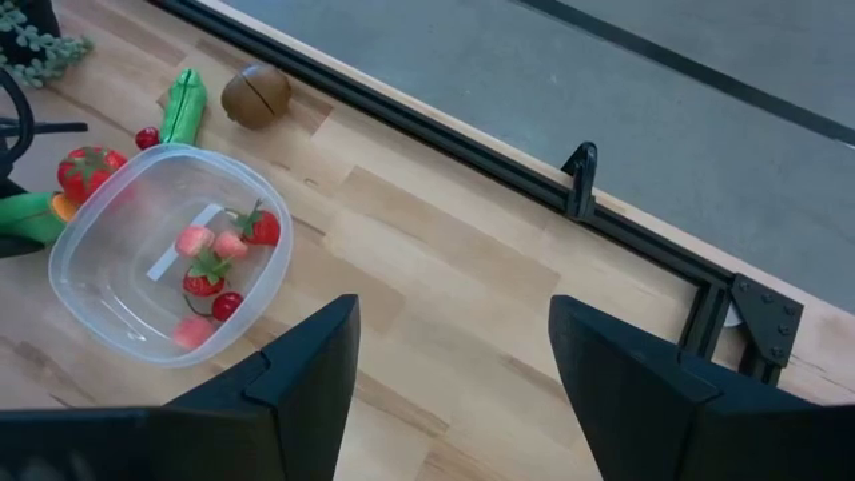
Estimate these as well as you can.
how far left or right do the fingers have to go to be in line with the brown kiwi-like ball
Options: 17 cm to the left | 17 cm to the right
17 cm to the left

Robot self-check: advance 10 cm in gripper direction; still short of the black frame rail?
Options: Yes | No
Yes

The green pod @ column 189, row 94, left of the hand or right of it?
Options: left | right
left

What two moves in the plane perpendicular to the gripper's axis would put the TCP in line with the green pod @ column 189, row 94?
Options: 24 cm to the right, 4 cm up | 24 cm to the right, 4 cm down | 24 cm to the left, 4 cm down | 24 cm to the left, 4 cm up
24 cm to the left, 4 cm up

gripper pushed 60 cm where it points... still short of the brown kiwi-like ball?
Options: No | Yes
No

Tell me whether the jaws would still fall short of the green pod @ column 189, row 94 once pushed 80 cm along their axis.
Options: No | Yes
No

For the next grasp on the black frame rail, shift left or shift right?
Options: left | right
right

